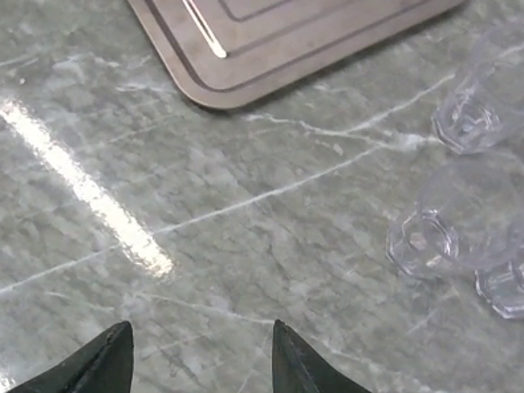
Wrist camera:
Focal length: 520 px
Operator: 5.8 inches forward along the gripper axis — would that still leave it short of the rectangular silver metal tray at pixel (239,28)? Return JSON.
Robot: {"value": true}
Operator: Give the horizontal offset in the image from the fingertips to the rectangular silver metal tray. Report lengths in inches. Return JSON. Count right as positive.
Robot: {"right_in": 0.7}
